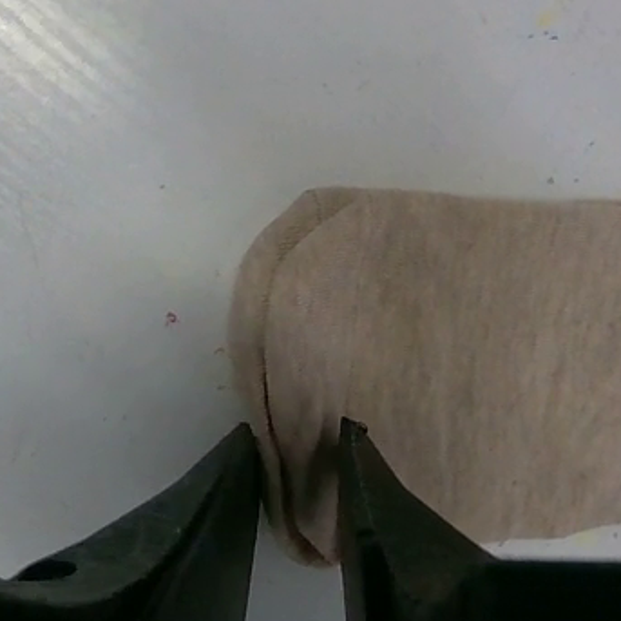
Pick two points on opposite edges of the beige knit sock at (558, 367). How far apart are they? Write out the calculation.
Physical size ≈ 8.1 cm
Edges: (558, 203), (558, 535)
Apparent size = 535 - 203 = 332 px
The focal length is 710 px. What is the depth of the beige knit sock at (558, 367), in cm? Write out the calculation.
Depth = focal length × physical size / apparent size = 710 × 8.1 / 332 = 17.3 cm
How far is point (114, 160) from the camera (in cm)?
13.4
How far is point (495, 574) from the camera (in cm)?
3.4
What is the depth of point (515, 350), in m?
0.16
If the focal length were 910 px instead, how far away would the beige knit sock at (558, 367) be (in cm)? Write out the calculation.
Depth = focal length × physical size / apparent size = 910 × 8.1 / 332 = 22.2 cm
